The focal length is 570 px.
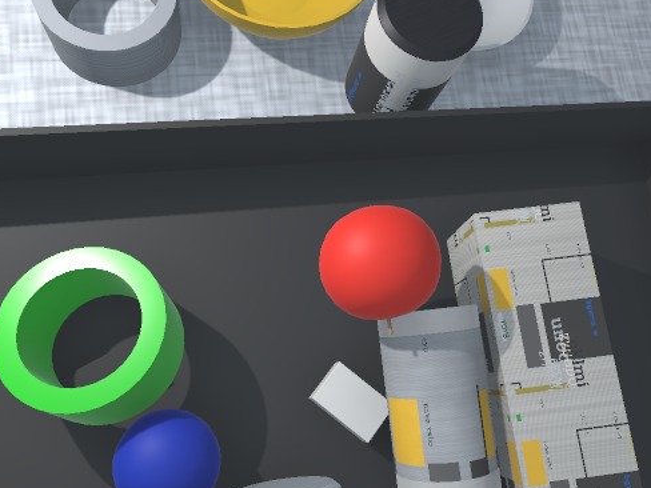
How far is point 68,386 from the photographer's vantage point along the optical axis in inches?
14.62

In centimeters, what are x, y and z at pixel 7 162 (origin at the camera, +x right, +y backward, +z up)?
(-21.6, -38.5, 5.5)

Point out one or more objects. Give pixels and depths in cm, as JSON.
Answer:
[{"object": "bottle", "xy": [443, 432], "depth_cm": 34.8}, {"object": "ball", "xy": [166, 464], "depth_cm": 32.2}]

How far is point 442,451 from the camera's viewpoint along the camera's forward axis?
347 millimetres

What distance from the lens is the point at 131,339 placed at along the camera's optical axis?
0.400 meters

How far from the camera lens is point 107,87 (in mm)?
449

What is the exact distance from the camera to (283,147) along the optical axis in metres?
0.423

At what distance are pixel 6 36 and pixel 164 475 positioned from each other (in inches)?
13.98

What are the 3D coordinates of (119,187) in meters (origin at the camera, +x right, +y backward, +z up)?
(-0.155, -0.427, 0.042)

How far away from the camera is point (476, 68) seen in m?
0.513

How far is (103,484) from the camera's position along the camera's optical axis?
37.2 centimetres

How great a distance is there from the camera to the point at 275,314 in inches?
16.64
